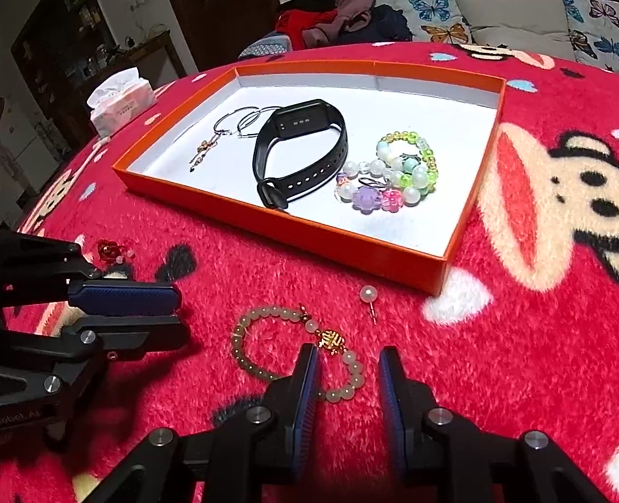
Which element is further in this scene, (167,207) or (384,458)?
(167,207)

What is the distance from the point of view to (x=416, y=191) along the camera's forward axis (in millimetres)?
168

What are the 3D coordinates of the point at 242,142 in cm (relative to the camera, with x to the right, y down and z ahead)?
(-6.0, -9.5, 26.6)

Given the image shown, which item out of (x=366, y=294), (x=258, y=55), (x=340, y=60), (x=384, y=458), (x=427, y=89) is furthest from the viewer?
(x=258, y=55)

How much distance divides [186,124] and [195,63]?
251.2 cm

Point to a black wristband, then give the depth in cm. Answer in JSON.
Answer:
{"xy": [300, 147], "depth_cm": 23.6}

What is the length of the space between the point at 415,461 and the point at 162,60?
3.014 m

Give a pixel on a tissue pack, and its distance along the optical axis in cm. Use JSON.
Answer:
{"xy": [121, 99], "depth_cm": 44.1}

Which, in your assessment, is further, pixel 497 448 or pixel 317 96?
pixel 317 96

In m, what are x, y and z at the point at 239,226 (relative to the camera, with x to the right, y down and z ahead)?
(-0.043, -0.015, 0.194)

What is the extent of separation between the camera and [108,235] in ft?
0.814

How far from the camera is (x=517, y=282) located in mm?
127

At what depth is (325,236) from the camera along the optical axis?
145 millimetres

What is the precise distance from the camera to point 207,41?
2.159 meters

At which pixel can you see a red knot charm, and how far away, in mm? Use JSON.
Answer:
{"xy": [109, 250], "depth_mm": 212}

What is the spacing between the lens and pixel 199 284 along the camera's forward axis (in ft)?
0.593

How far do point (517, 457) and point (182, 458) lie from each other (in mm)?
87

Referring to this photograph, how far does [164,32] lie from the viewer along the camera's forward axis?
194.8cm

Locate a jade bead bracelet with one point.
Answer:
[263, 324]

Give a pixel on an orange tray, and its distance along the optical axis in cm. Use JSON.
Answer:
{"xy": [288, 237], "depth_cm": 16.8}

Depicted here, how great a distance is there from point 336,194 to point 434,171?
0.200 feet

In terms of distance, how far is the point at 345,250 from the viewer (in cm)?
14.6
